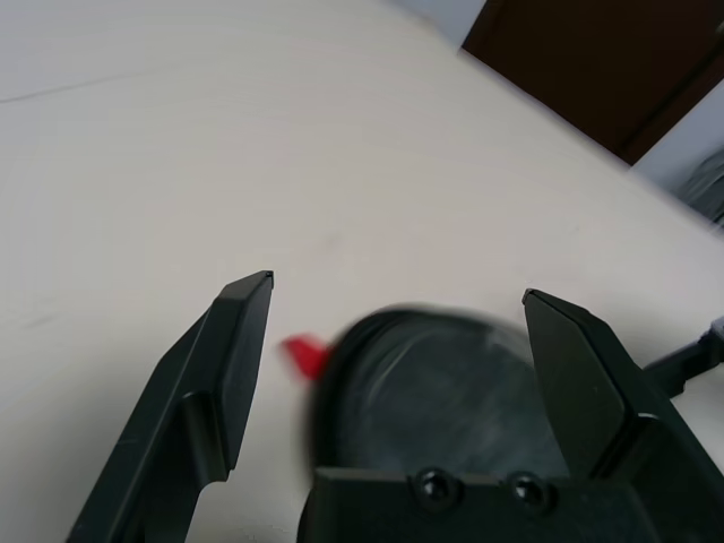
the point at <540, 449> observed depth: 26cm
true distance the point at <540, 449> to the point at <721, 328>: 12cm
depth reading for the point at <721, 328>: 25cm
